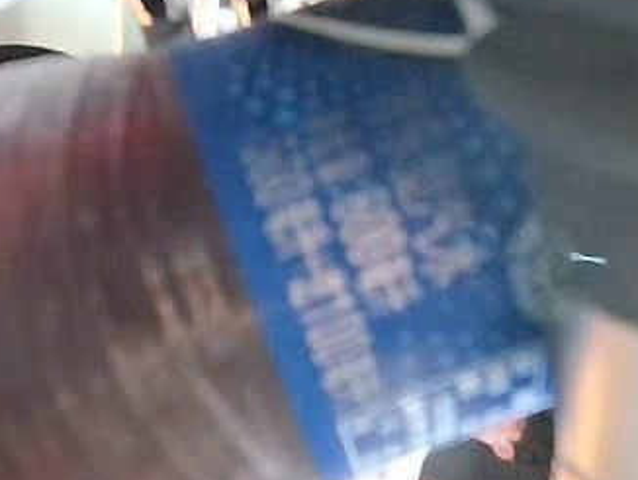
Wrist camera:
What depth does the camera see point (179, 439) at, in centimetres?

6.8 centimetres.

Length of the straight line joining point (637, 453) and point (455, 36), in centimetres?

5.4 centimetres.

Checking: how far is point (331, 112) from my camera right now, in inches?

2.9 inches.

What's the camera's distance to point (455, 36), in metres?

0.074 metres.

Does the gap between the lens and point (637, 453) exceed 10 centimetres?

No.

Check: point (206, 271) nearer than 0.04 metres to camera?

No.

